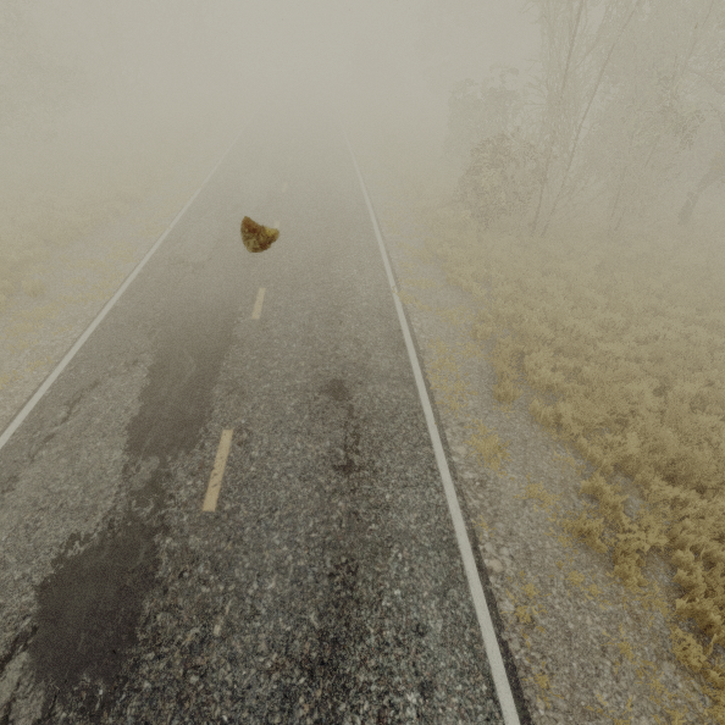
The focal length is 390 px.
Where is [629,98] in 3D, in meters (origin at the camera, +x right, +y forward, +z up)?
(11.74, 17.34, 11.62)

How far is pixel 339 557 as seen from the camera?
5186 millimetres

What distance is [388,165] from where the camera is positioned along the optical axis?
22.5 metres

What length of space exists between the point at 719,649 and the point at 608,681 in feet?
5.35

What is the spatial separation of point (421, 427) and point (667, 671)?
440cm

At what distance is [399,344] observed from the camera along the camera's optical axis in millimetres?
9106

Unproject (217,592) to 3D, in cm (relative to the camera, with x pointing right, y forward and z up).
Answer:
(-177, 474, -282)

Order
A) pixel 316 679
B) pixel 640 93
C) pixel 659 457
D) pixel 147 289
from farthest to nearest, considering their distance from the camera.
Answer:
pixel 640 93
pixel 147 289
pixel 659 457
pixel 316 679

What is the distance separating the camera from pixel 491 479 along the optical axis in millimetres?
6583

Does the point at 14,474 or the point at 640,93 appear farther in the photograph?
the point at 640,93

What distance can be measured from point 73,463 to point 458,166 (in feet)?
76.8

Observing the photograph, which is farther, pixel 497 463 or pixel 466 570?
pixel 497 463

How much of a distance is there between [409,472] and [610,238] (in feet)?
46.3

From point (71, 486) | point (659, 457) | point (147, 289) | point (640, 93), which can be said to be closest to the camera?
point (71, 486)

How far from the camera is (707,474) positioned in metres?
6.56

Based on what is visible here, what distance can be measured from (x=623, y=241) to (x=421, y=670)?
16381mm

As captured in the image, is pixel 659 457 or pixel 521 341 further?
pixel 521 341

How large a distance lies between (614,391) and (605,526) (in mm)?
2857

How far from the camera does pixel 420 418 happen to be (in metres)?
7.35

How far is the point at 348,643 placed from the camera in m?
4.44

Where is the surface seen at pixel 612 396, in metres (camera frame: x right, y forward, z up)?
(4.93, 7.69, -0.67)

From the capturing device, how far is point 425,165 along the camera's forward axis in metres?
21.8
